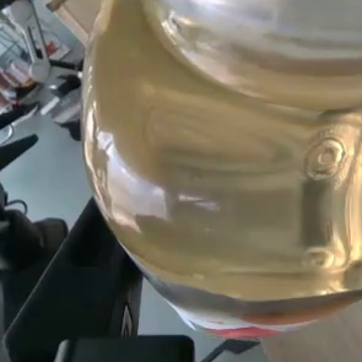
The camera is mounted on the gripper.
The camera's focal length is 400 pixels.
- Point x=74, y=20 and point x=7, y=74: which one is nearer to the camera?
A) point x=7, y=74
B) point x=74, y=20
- B) point x=74, y=20
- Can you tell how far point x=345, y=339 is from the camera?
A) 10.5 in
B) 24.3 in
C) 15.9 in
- C) 15.9 in
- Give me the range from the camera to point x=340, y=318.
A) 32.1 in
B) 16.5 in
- B) 16.5 in
